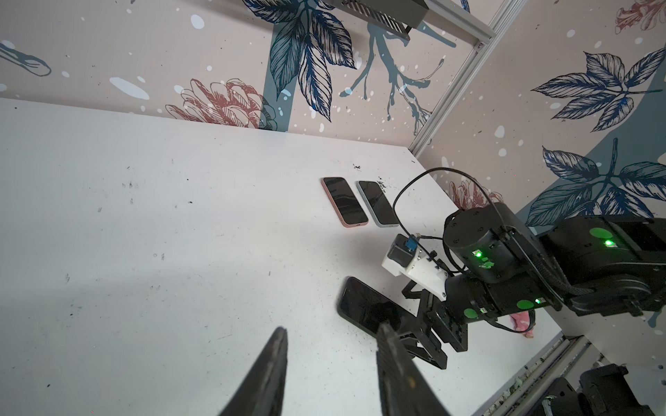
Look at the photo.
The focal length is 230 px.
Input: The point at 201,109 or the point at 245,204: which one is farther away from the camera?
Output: point at 201,109
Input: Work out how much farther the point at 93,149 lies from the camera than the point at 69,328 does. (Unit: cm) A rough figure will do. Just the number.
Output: 16
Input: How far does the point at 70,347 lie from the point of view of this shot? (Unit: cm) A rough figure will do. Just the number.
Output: 25
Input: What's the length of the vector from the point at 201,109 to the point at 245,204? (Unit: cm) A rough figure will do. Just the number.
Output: 29
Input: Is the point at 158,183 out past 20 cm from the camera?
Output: yes
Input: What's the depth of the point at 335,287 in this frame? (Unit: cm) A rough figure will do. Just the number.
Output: 42
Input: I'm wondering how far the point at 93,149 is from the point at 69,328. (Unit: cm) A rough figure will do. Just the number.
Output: 31
